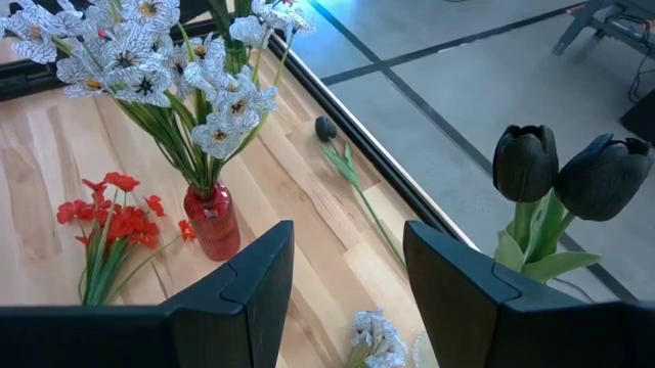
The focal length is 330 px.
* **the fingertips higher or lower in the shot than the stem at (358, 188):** Lower.
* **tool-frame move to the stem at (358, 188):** 41 mm to the right, 141 mm down and 392 mm forward.
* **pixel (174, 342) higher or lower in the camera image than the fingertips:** Lower.
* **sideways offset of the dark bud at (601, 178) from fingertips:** 134 mm to the right.
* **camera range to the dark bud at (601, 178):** 172 mm.
